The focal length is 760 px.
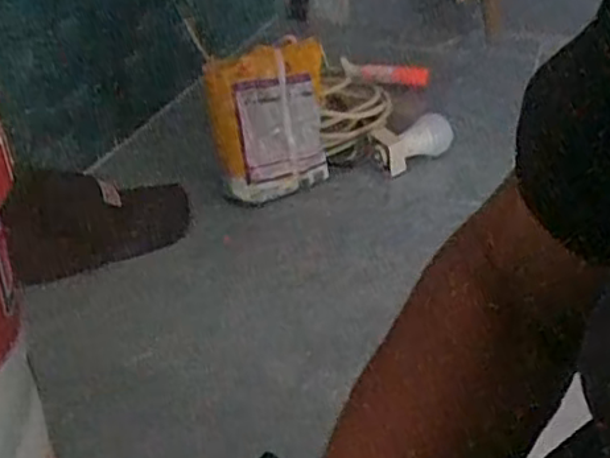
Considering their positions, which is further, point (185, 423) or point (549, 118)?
point (185, 423)

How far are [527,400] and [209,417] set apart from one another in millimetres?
433

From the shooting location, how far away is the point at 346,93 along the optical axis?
1.225 metres

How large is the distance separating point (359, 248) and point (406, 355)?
2.037ft

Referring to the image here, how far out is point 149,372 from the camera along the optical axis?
76.5cm

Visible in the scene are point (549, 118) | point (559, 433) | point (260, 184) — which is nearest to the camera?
point (549, 118)

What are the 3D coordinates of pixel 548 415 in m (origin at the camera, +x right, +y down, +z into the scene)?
(0.128, 0.098, 0.403)

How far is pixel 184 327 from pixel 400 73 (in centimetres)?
86.5

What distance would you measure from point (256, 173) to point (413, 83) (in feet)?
1.755

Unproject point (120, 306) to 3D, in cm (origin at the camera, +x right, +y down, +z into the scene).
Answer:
(-19.8, 8.4, 82.1)

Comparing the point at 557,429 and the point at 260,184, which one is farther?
the point at 260,184

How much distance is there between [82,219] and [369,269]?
14.84 inches

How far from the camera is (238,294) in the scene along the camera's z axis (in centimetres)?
89.3

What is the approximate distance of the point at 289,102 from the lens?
1.080 m

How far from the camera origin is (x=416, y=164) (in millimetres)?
1168

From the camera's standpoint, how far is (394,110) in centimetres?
128.7

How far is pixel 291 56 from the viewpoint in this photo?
1.084 m

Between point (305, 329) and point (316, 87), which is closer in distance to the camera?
point (305, 329)

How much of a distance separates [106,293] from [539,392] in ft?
1.817

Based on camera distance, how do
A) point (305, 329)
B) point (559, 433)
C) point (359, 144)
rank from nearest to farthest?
point (559, 433), point (305, 329), point (359, 144)

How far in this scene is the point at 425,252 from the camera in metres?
1.045

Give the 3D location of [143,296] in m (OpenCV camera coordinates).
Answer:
(-0.177, 0.074, 0.839)

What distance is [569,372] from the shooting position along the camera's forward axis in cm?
40.2
